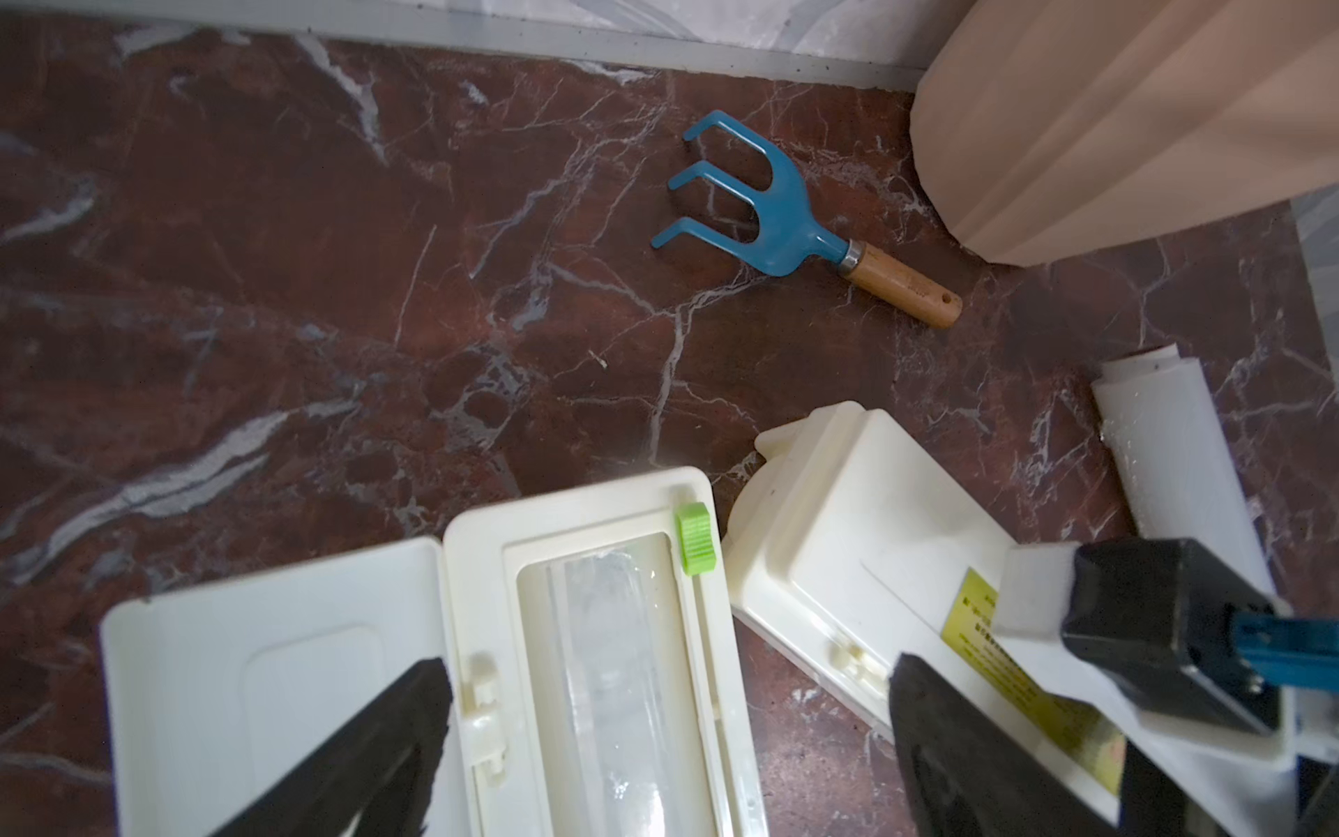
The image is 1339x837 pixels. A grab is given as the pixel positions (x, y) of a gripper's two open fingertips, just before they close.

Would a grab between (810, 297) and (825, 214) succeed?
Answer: Yes

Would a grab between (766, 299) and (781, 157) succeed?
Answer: Yes

